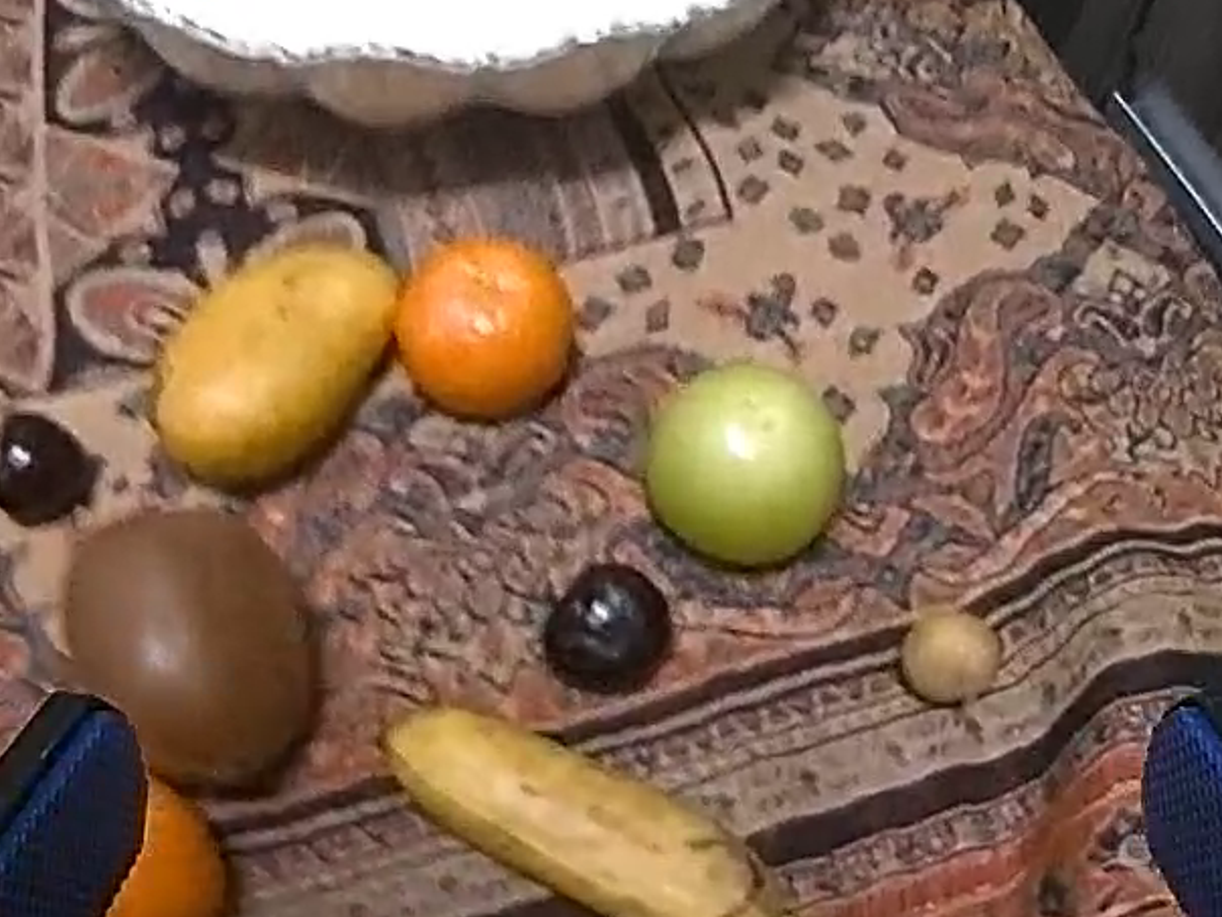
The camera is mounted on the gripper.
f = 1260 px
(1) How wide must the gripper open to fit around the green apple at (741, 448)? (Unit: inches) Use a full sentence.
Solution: A gripper closing on the green apple at (741, 448) needs an opening of about 1.9 in.
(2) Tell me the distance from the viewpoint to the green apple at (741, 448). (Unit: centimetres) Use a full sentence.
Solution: The camera sees the green apple at (741, 448) at a depth of 29.0 cm.
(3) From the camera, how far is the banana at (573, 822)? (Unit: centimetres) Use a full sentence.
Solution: The distance between the lens and the banana at (573, 822) is 25.4 cm.
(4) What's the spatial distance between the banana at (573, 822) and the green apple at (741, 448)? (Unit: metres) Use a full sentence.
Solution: The segment joining the banana at (573, 822) and the green apple at (741, 448) has a length of 0.094 m.
